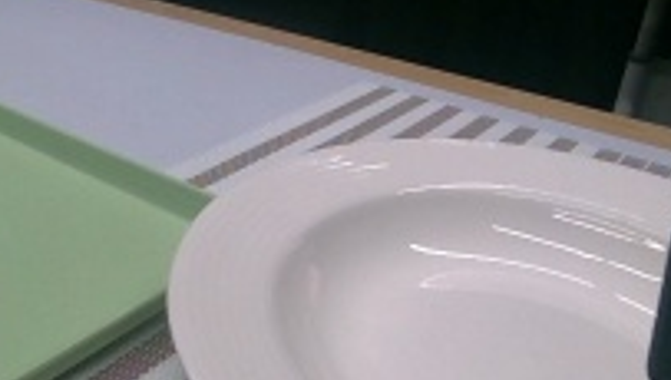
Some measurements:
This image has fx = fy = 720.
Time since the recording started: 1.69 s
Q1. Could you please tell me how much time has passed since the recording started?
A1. 1.69 seconds have passed since the recording started.

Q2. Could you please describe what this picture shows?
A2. The picture shows a shiny white dish with a wide rim beside a light green tray, on a pale surface with a striped pattern and a tan edge.

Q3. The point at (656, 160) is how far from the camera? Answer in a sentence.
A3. From the viewpoint of this photo, the point at (656, 160) is 15.8 inches away.

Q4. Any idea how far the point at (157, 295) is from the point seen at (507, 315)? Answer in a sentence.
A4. Between the point at (157, 295) and the point seen at (507, 315), the distance is 4.6 inches.

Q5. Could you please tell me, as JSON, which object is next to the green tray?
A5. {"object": "white dish", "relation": "next to", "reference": "green tray"}

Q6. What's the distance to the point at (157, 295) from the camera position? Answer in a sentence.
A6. The estimated depth of the point at (157, 295) from the camera is 8.8 inches.

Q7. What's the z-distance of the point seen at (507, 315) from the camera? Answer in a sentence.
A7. The camera is separated from the point seen at (507, 315) by 9.8 inches.

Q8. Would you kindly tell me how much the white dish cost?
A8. I'm sorry, but I can't tell the price of the dish from the photo.

